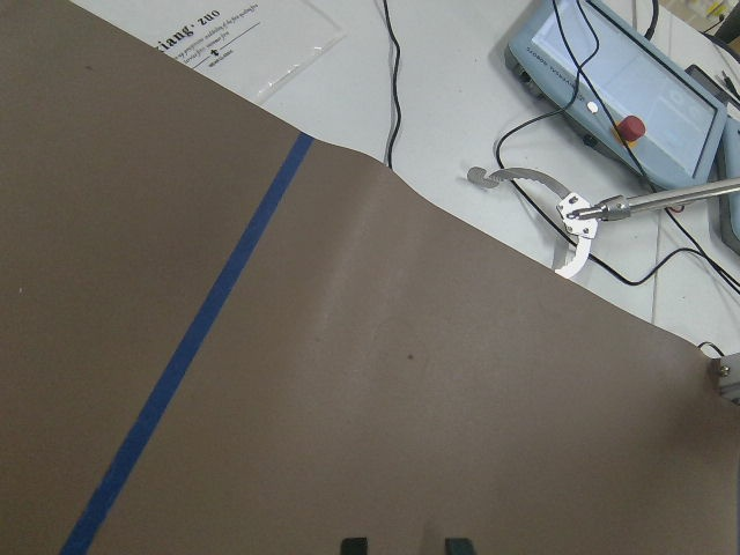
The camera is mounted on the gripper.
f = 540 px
Operator: For this image, determine the depth of the surface at (282,96). [cm] Digits only.
Robot: 51.3
Operator: what is the distance from camera to the surface at (737,91) minus the distance to the surface at (416,43)
[cm] Digits only.
Robot: 22.1
Operator: Distance between the surface at (282,96) and the surface at (268,167) please
[cm] Digits only.
Robot: 19.6
Operator: So how far is the surface at (416,43) from the surface at (737,91)? [cm] Digits only.
Robot: 56.6
Operator: Distance of the surface at (562,412) from the lens? [cm] Digits only.
Robot: 36.0
Operator: In this picture, how far from the camera is the surface at (10,32)? [cm] Digits only.
Robot: 31.6
Operator: Using depth, how far is the surface at (572,416) from the surface at (562,412)? [cm] Digits only.
Robot: 0.9
Operator: In this picture, how far from the camera is the surface at (268,167)? [cm] Digits only.
Robot: 34.7
